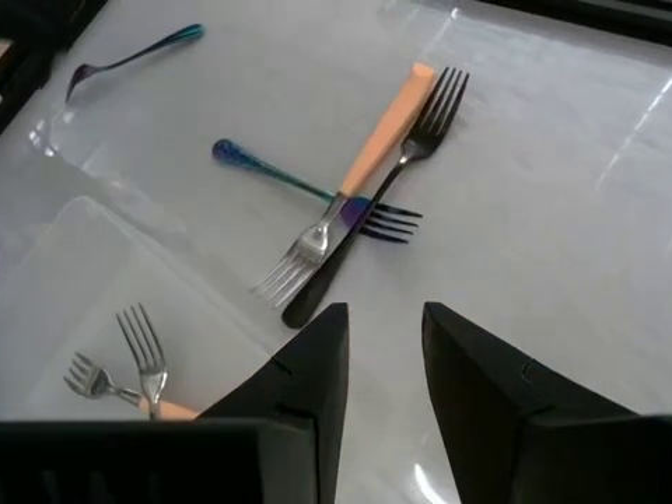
In a left-right flipped copy of this picture, which side would the iridescent fork near <273, 167> be on relative to the black fork near <424, 140>, right or left?
(1) left (2) right
=> (2)
If the picture were reflected across its vertical centre line, is the black fork near <424, 140> then to the right or left of the iridescent fork near <273, 167>?
(1) right (2) left
=> (2)
